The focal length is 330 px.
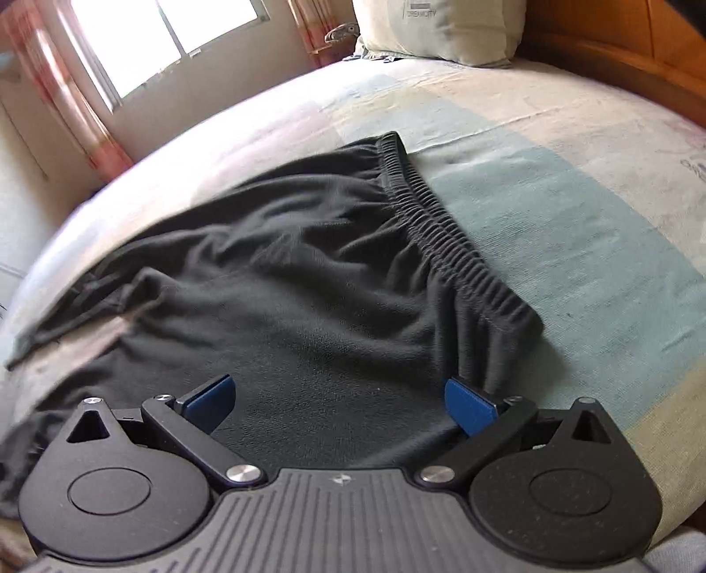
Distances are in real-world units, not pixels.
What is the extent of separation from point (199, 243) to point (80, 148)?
2.744m

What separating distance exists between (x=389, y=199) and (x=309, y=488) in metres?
0.224

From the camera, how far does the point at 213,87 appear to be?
1.911 metres

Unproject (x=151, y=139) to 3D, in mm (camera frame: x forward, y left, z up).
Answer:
(2036, 1524, 1295)

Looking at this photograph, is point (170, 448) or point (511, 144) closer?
point (170, 448)

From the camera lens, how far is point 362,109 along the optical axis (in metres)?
0.468

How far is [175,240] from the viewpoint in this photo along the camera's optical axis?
316 mm

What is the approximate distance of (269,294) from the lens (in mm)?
227

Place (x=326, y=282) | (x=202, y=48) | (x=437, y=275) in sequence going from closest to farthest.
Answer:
(x=437, y=275), (x=326, y=282), (x=202, y=48)

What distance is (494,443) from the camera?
64 millimetres

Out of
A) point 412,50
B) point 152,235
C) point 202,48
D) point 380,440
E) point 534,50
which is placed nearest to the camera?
point 380,440

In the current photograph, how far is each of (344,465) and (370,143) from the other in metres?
0.297

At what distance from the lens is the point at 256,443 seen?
157 millimetres

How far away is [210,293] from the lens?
0.255 metres

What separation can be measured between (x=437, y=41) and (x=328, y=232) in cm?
64.7

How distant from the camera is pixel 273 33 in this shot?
1725 mm

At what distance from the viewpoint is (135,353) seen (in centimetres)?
24.3

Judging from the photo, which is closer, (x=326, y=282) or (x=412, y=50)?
(x=326, y=282)

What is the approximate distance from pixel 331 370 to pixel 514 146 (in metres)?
0.267

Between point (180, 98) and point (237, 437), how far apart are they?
2.653 meters

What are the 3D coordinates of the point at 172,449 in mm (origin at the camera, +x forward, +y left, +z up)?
(64, 40, -34)

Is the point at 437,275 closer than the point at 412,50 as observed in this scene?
Yes

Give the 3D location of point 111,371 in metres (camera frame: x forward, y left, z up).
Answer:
(0.242, 0.214, -0.063)
